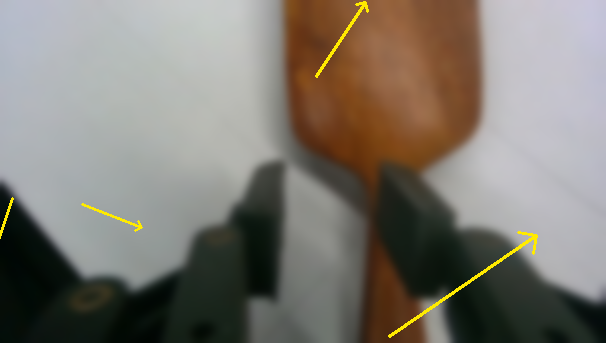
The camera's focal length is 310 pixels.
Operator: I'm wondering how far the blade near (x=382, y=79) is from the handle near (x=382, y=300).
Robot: 8.2 cm.
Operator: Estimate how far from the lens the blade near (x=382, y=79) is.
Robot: 12.3 cm.
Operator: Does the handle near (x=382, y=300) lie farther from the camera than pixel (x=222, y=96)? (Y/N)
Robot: N.
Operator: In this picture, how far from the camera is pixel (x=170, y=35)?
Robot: 18.1 cm.
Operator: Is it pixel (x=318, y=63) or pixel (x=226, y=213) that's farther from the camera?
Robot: Pixel (x=226, y=213).
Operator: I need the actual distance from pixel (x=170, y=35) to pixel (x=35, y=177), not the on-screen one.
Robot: 11.0 cm.
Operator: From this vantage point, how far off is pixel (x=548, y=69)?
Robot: 16.4 cm.
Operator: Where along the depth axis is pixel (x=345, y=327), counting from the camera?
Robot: 15.0 cm.
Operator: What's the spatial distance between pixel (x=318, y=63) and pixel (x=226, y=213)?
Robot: 8.8 cm.
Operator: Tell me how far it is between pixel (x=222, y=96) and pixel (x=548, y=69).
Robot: 17.6 cm.
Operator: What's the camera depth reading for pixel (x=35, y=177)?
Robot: 17.1 cm.
